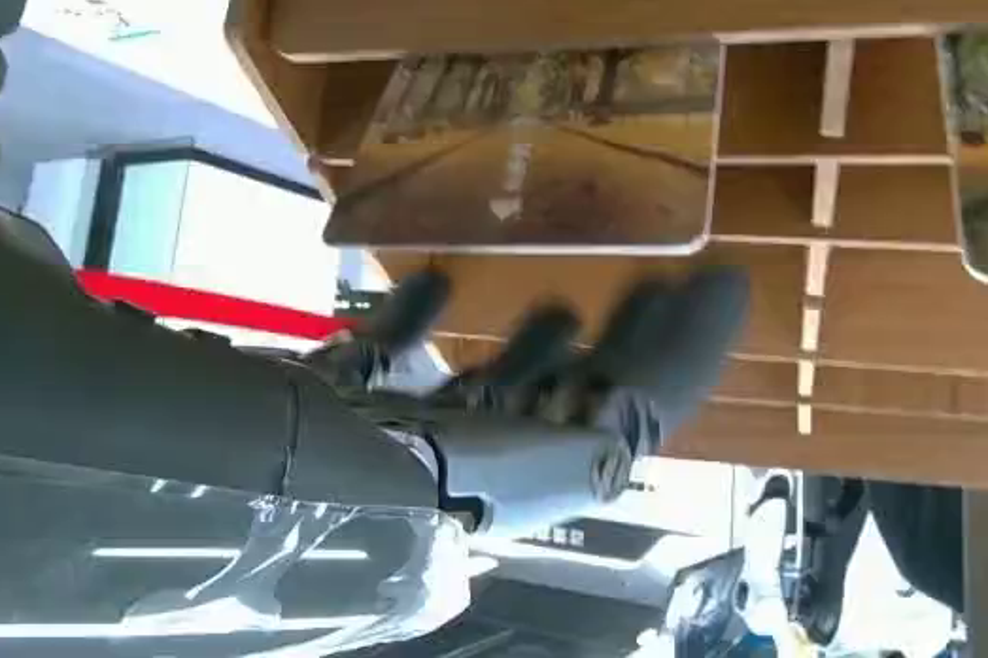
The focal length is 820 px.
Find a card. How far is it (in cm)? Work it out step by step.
Position in the image: (533, 152)
Endpoints: (359, 147), (715, 147)
Span in the image = 715 - 359 = 356 px
Real span ≈ 5.4 cm
Distance = focal length · real span / span in the image = 820 · 5.4 / 356 = 12.4 cm
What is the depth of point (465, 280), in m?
0.22
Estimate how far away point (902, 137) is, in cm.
13.0
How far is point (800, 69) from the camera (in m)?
0.14
